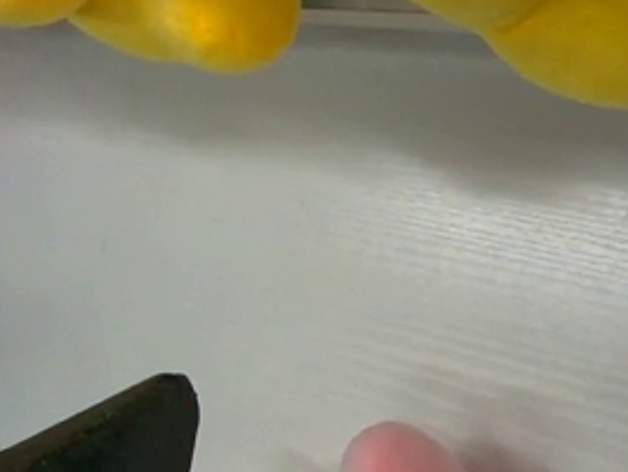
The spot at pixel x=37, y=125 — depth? About 46.6 cm
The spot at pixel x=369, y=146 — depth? About 35.2 cm
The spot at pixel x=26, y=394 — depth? About 44.4 cm
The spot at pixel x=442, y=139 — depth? About 33.3 cm
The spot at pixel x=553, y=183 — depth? About 30.4 cm
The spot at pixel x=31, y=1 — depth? About 24.6 cm
